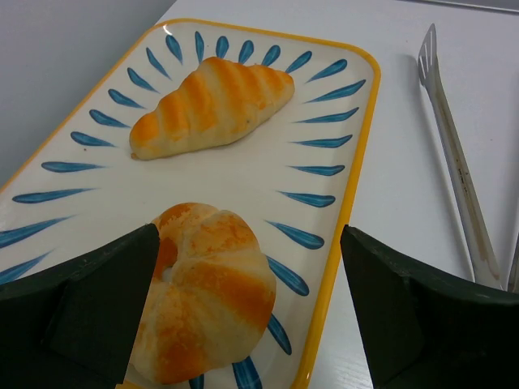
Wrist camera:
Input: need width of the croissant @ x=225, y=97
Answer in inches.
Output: 2.5 in
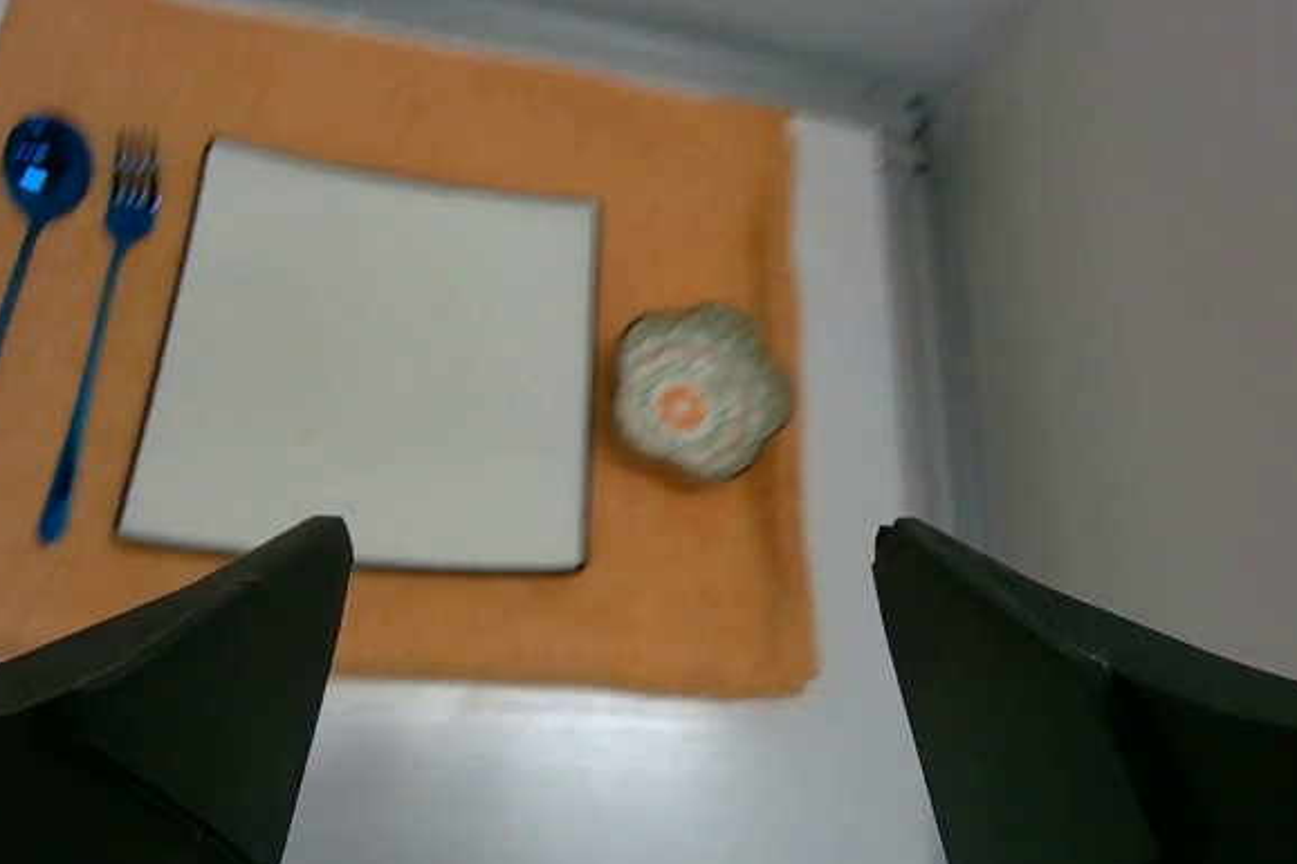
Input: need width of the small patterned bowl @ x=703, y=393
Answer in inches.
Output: 3.8 in
